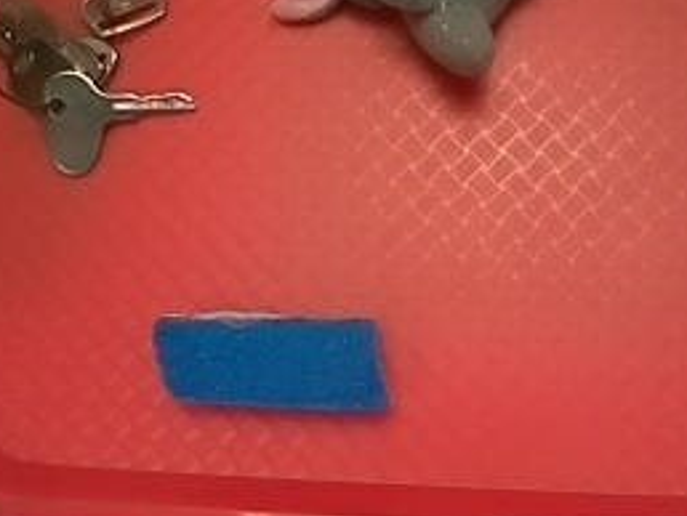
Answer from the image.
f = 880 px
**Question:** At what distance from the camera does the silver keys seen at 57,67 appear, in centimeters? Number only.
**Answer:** 30.4

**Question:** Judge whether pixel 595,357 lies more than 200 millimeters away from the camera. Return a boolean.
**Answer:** True

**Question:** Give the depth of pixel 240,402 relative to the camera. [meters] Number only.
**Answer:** 0.273

